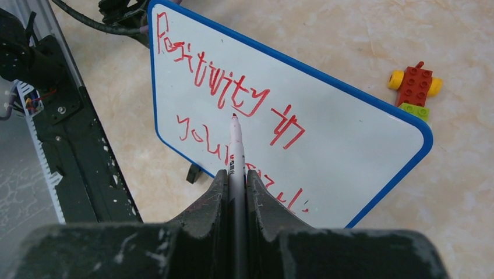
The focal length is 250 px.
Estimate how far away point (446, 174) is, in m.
0.335
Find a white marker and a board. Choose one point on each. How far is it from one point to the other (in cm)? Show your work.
White marker: at (235, 148), depth ≈ 15.3 cm
Board: at (335, 145), depth ≈ 22.9 cm
Gap across the image ≈ 8.7 cm
Depth gap = 22.9 - 15.3 = 7.6 cm
Distance = √(gap across the image² + depth gap²) = √(8.7² + 7.6²) = 11.6 cm
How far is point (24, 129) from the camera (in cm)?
48.1
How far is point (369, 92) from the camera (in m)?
0.379
